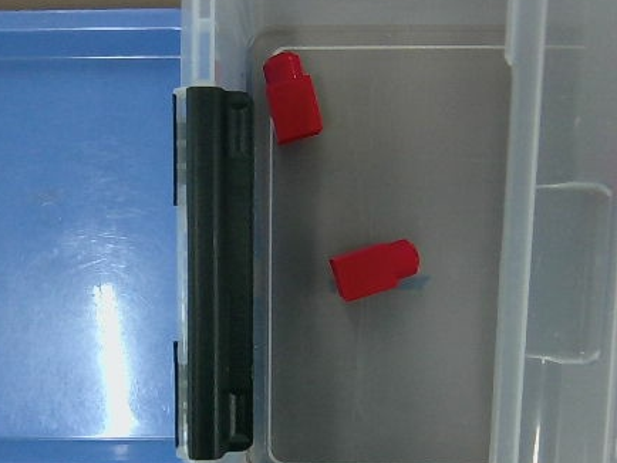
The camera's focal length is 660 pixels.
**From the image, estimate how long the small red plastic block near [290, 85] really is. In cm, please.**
6.0 centimetres

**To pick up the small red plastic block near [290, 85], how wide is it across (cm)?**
3.1 centimetres

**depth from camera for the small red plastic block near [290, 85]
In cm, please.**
43.6 centimetres

